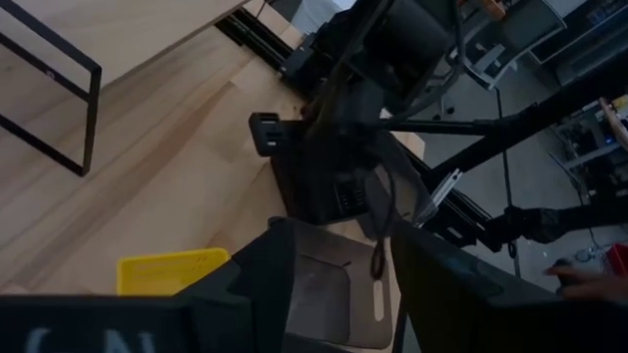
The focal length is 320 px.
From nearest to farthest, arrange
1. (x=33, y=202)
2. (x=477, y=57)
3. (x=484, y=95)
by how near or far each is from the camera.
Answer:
(x=33, y=202)
(x=477, y=57)
(x=484, y=95)

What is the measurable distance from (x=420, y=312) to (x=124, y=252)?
38.5 cm

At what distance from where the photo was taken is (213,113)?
542 millimetres

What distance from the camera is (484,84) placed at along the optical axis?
3.611 m

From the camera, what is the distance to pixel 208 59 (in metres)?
0.597

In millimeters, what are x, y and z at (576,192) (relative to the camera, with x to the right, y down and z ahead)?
(3413, 215, 4113)

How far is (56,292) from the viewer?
12.73 inches

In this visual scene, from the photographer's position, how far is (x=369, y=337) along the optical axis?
488 mm

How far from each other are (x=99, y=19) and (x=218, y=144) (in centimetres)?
23.2

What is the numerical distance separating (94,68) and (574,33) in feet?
18.085

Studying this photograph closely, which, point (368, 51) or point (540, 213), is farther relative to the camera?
point (540, 213)

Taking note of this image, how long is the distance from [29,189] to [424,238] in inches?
16.94

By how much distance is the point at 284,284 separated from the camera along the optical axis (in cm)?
8.4

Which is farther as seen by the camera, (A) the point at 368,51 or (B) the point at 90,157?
(B) the point at 90,157

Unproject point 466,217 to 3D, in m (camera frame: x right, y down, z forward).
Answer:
(0.383, 0.104, 0.801)

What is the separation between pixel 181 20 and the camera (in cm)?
38.4

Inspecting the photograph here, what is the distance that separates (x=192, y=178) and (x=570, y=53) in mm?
5453

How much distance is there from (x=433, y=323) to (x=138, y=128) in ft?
1.580

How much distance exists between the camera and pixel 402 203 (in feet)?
2.195

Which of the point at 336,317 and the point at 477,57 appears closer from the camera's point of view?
the point at 336,317

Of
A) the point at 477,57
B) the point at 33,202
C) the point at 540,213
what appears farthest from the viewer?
the point at 477,57

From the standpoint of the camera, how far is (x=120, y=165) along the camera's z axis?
418mm

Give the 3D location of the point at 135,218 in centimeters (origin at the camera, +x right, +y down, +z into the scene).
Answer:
(-22.0, 5.2, 39.7)
